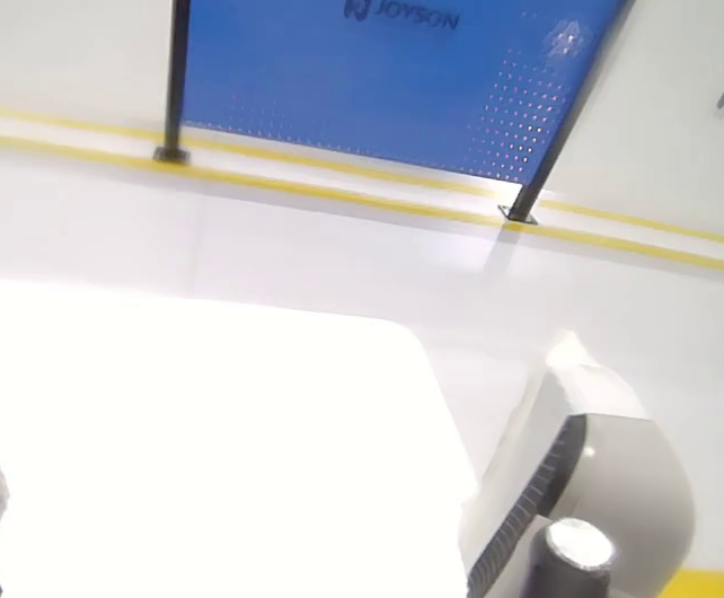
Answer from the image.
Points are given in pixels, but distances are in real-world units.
The straight-line distance between the spot at (204, 440) and the spot at (616, 300) is 204 centimetres.
The camera is separated from the spot at (616, 300) by 211 centimetres.
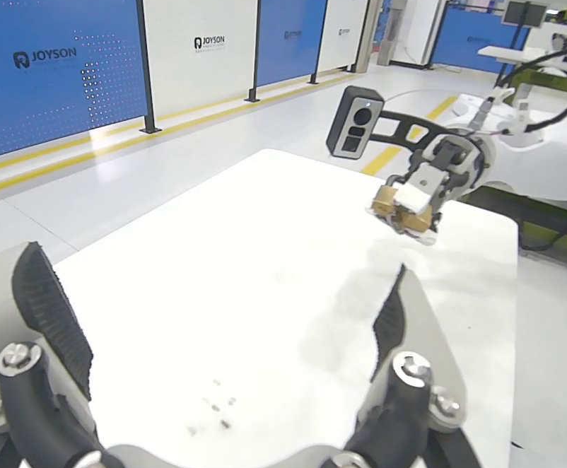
The straight-line distance between the spot at (138, 271) and the spot at (334, 29) is 501 centimetres.
The camera is separated from the spot at (419, 33) by 573 centimetres.
